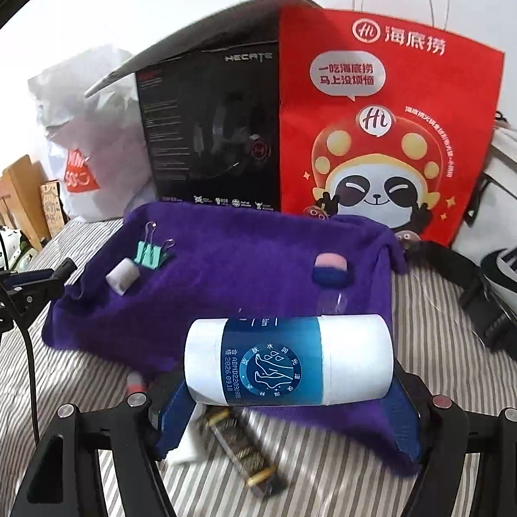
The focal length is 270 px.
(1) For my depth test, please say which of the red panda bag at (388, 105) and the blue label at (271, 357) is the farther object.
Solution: The red panda bag is further.
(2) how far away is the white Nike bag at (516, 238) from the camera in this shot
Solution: It's roughly 21 centimetres from the lens.
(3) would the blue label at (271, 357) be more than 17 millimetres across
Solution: Yes
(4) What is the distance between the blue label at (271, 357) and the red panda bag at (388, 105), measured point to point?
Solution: It comes to 26 centimetres.
